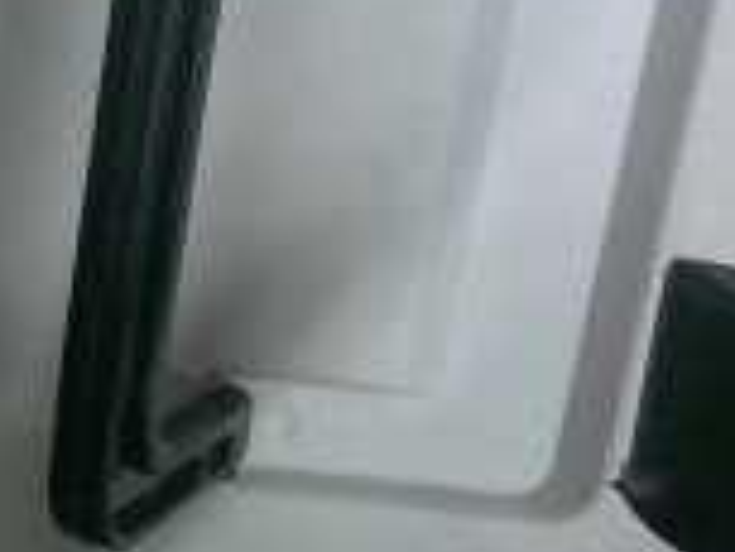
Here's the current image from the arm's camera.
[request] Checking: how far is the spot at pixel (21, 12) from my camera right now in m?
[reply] approximately 0.13 metres
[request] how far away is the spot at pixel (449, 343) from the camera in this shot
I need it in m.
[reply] approximately 0.16 metres
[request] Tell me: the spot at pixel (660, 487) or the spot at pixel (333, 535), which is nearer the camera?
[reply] the spot at pixel (660, 487)
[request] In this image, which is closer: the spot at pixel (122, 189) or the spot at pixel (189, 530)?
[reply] the spot at pixel (122, 189)
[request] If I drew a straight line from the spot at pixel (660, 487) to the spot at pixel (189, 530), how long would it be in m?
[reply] approximately 0.07 metres
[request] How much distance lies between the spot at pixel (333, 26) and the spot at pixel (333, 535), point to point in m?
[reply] approximately 0.07 metres
